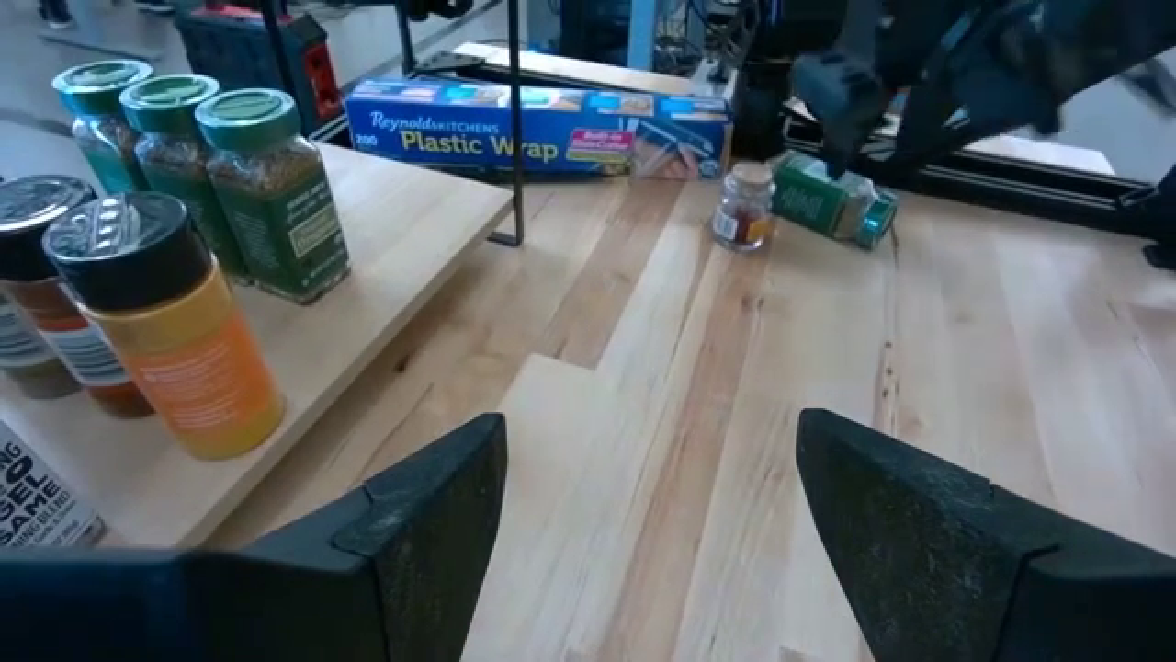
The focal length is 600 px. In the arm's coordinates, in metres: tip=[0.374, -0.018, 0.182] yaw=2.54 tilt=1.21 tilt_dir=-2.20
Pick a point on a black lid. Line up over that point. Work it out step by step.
Black lid: pixel (129, 256)
Going straight down, the gripper lands: below the image
Gap right in the image ≈ -0.164 m
Gap up in the image ≈ 0.095 m
Image right, in the arm's axes = (cos(yaw), sin(yaw)) = (cos(2.54), sin(2.54)) = (-0.824, 0.566)
Image up, in the arm's axes = (-sin(yaw), cos(yaw)) = (-0.566, -0.824)
Move = gap right × image right + gap up × image up = -0.164 × (-0.824, 0.566) + 0.095 × (-0.566, -0.824) = (0.081, -0.171) m
Goal = tip + move = (0.374, -0.018) + (0.081, -0.171) = (0.455, -0.189) m
Length of the move = √(0.081² + (-0.171)²) = 0.189 m
Lined up already (within 0.02 m)? 0.189 ≥ 0.02, so no
